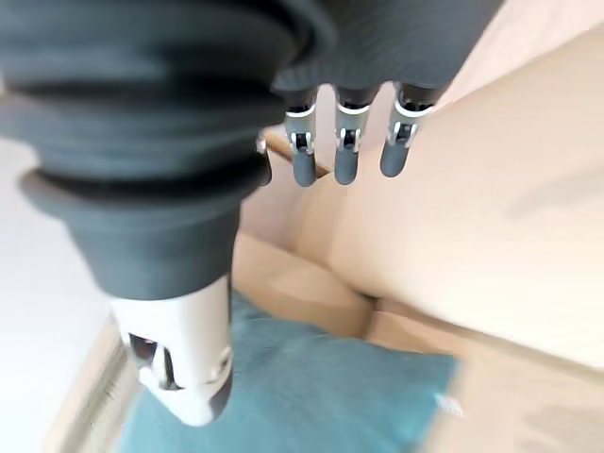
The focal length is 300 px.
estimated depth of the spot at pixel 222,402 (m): 0.10
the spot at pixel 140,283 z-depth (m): 0.06
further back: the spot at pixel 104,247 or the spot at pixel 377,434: spot at pixel 377,434
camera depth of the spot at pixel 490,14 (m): 0.06
